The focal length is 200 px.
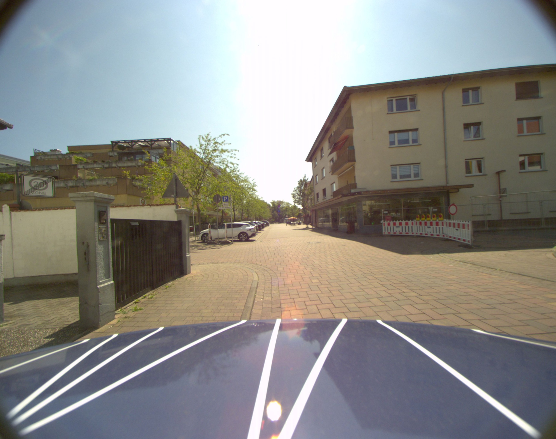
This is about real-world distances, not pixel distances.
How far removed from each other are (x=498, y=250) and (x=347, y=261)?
662 centimetres

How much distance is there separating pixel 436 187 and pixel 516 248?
8.95 metres

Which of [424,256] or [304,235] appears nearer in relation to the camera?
[424,256]

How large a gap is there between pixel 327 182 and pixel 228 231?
15.1 meters

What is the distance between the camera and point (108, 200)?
1689 centimetres

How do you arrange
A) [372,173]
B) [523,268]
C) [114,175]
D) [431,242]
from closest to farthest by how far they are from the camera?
[523,268] < [431,242] < [372,173] < [114,175]

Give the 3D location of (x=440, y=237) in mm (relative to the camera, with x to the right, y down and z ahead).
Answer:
(8660, 840, 10455)

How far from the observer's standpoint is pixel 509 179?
15.3 meters

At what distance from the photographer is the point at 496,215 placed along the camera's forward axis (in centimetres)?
1540

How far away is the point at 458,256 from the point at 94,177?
27.1 metres

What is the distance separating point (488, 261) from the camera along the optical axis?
239 inches

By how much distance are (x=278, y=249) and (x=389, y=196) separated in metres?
11.2

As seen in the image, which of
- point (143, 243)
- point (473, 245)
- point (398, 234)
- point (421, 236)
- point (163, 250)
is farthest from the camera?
point (398, 234)

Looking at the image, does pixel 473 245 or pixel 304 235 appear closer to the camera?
pixel 473 245

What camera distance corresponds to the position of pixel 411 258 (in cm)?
715

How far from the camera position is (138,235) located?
154 inches

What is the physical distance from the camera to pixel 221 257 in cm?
925

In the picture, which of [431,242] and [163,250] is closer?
[163,250]

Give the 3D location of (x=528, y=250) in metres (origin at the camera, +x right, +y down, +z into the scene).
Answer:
(9.26, 1.07, 7.25)

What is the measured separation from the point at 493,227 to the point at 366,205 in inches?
368

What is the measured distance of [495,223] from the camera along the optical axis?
50.5 feet

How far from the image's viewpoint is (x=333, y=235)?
17.4 m

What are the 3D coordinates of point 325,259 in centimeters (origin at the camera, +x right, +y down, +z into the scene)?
(179, 143, 745)
